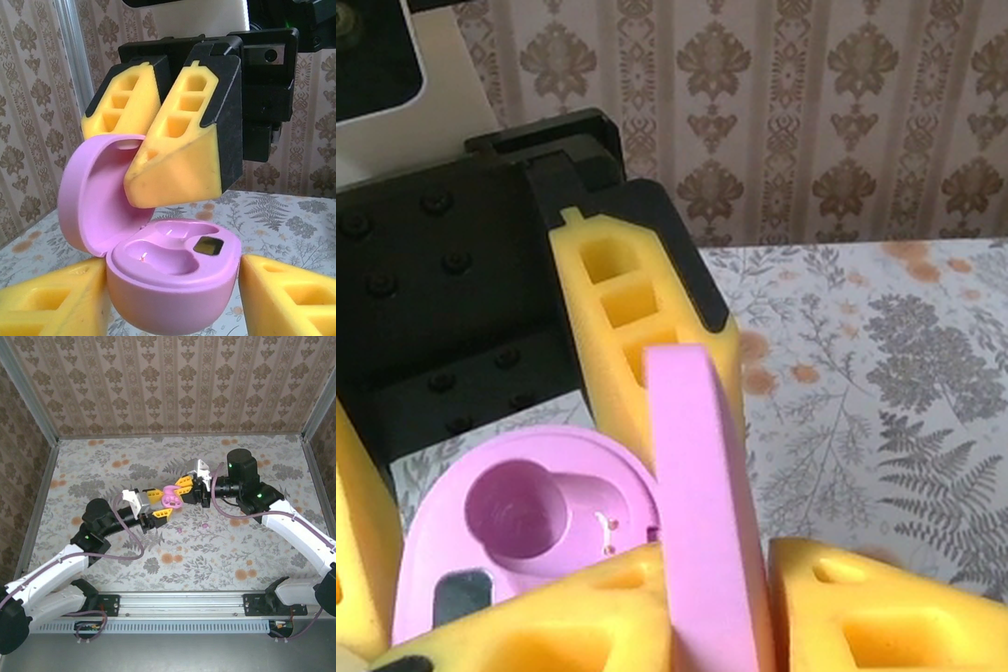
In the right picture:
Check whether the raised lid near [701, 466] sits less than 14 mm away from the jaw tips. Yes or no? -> No.
